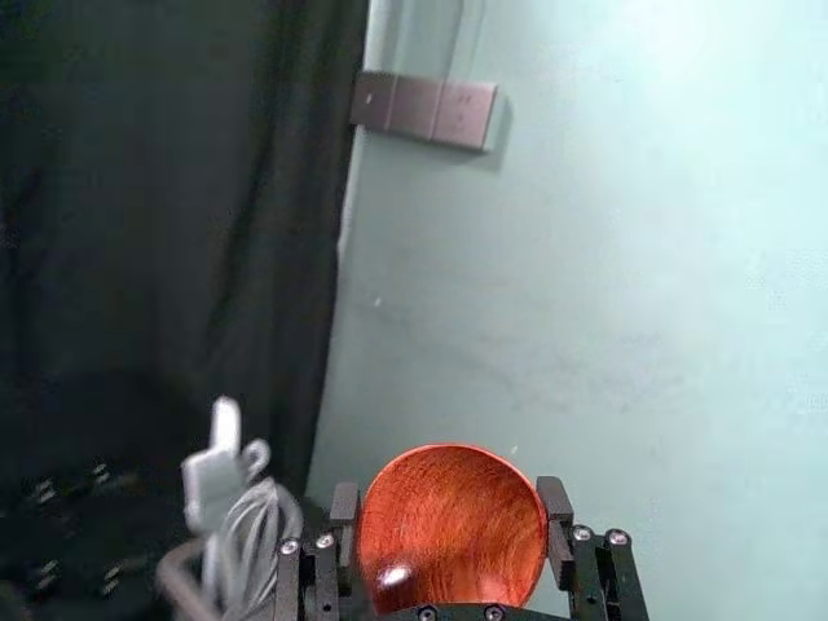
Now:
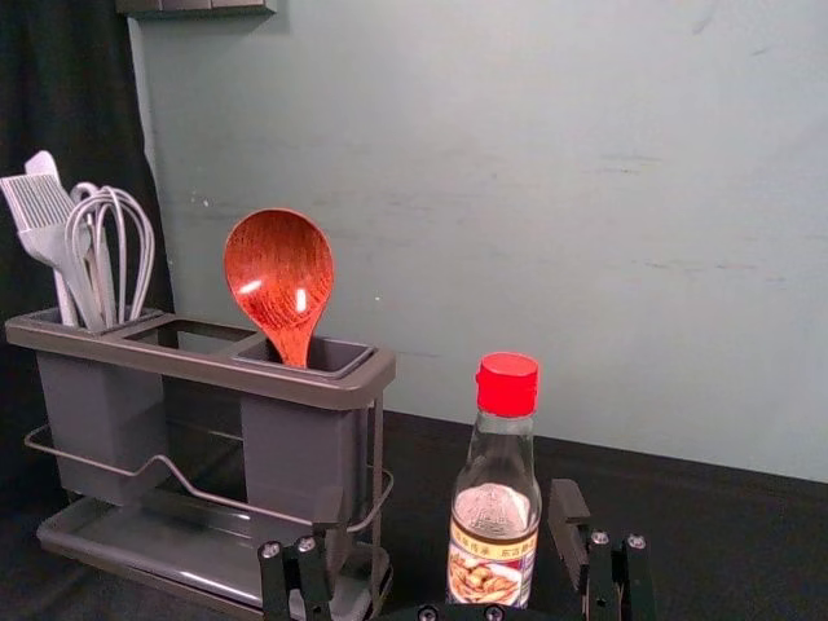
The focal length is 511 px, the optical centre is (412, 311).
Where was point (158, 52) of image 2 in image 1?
[374, 158]
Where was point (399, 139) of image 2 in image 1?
[583, 307]
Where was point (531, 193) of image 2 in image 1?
[720, 413]
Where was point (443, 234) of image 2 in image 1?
[604, 417]
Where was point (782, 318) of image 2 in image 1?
out of view
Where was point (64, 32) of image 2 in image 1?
[301, 138]
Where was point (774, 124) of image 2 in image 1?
out of view
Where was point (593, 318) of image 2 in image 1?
[761, 575]
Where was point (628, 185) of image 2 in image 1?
out of view
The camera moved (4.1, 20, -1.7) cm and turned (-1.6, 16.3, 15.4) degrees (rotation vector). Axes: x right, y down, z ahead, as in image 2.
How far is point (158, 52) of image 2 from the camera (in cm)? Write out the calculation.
In image 1: (374, 158)
Lens distortion: small
Without the rotation = (374, 158) rotated by (1.6, -16.3, -15.4) degrees = (175, 168)
Disparity in y = 168 − 52 = 116 px
Pixels from centre = 168 − 311 = -143 px
Depth = (focal length × move down − pixels from centre × move ahead) ÷ disparity = (511 × 20 − (-143) × (-1.7)) ÷ 116 = (10220 − 243.1) ÷ 116 = 9976.9 ÷ 116 = 86.0 cm
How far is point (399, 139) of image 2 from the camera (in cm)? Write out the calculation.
In image 1: (583, 307)
Lens distortion: small
Without the rotation = (583, 307) rotated by (1.6, -16.3, -15.4) degrees = (425, 269)
Disparity in y = 269 − 139 = 130 px
Pixels from centre = 269 − 311 = -42 px
Depth = (focal length × move down − pixels from centre × move ahead) ÷ disparity = (511 × 20 − (-42) × (-1.7)) ÷ 130 = (10220 − 71.4) ÷ 130 = 10148.6 ÷ 130 = 78.1 cm
